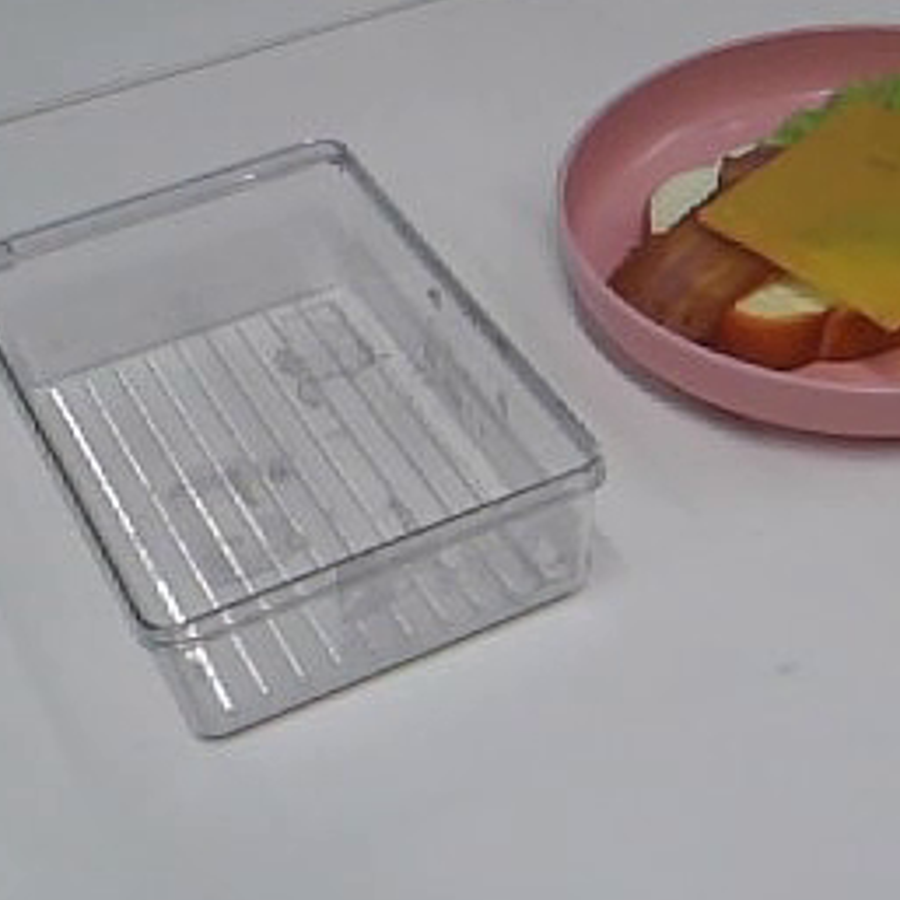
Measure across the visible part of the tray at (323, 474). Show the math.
Physical span ≈ 13.5 cm
Edge pixels: (83, 519), (477, 313)
Span in pixels = √((477 - 83)² + (519 - 313)²) = 445 px
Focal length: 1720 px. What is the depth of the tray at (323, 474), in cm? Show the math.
Distance from the camera = focal length × physical span / span in pixels = 1720 × 13.5 / 445 = 52.2 cm
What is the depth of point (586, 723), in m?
0.47
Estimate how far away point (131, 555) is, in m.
0.52
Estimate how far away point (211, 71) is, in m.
0.70
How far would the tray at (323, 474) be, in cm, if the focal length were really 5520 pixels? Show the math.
Distance from the camera = focal length × physical span / span in pixels = 5520 × 13.5 / 445 = 167.5 cm
